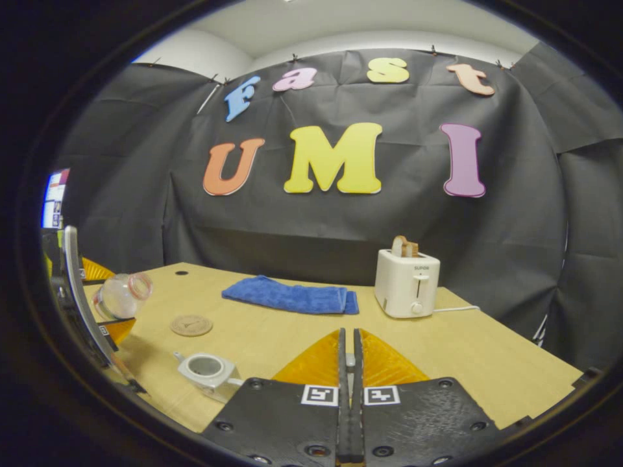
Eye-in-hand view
Of the surface at (407, 290) and the surface at (361, 125), the shallower in depth is the surface at (407, 290).
The surface at (300, 128) is more remote from the camera than the surface at (229, 312) by 29.8 centimeters.
Looking through the camera, the surface at (242, 124) is about 87.3 centimeters away.
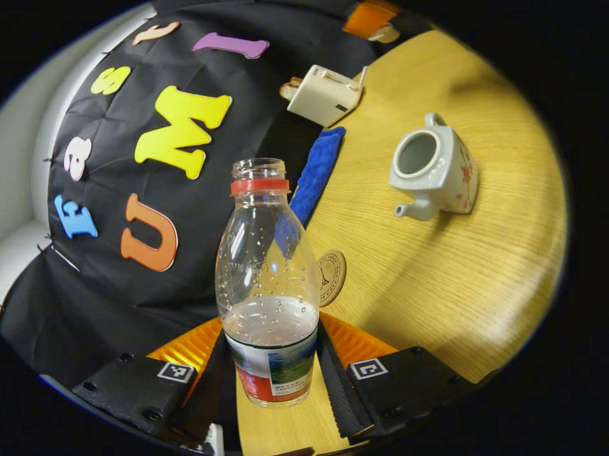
Of the surface at (169, 190) and the surface at (196, 274), the shallower in depth is the surface at (169, 190).
The surface at (418, 336) is more remote from the camera than the surface at (238, 192) by 3.6 centimeters.
Looking through the camera, the surface at (192, 234) is about 56.3 centimeters away.
